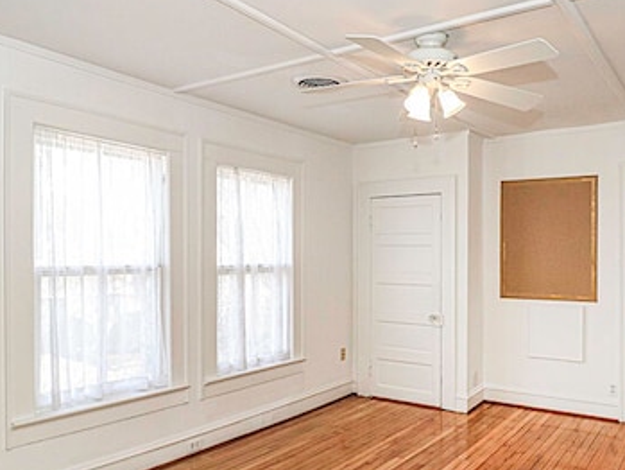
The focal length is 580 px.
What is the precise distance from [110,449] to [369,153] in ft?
12.0

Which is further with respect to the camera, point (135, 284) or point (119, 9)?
point (135, 284)

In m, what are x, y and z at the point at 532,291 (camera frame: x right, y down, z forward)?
(2.12, 0.54, 5.39)

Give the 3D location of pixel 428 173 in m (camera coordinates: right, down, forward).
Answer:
(1.13, -0.59, 5.55)

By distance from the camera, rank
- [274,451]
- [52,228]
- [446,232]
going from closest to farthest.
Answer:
1. [52,228]
2. [274,451]
3. [446,232]

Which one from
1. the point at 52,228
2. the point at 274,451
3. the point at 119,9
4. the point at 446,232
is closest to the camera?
the point at 119,9

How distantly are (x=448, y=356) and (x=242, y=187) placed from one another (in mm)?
2469

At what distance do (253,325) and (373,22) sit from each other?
2.83 metres

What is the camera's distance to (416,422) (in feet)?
16.4

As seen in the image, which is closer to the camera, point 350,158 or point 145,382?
point 145,382

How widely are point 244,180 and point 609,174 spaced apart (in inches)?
126

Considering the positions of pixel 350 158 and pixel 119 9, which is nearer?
pixel 119 9

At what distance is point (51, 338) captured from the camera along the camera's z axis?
3526mm

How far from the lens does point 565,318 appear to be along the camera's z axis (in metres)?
5.19

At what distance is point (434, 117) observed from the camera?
4587mm

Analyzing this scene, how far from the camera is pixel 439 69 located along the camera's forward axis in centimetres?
285

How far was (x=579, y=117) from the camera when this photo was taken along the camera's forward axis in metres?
4.75

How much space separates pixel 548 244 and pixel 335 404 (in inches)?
101

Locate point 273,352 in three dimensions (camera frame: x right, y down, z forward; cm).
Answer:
(-33, 103, 509)

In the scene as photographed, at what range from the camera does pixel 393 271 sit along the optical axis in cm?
581

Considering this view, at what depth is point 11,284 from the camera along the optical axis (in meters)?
3.35

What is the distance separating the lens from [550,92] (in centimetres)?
403

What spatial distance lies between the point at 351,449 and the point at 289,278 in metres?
1.61
